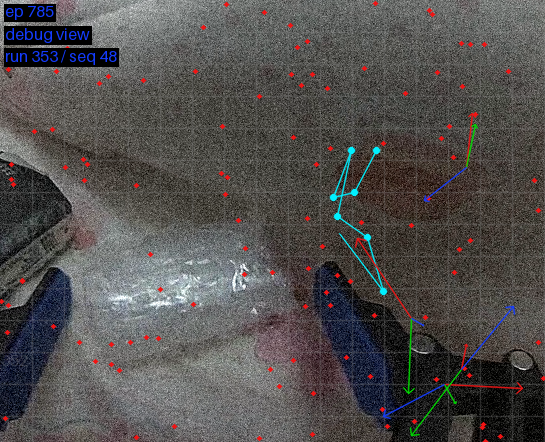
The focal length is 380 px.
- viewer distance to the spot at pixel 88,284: 11 cm.
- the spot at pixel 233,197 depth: 11 cm.
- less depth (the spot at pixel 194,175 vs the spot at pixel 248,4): The spot at pixel 248,4.
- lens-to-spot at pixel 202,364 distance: 12 cm.
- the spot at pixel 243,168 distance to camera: 10 cm.
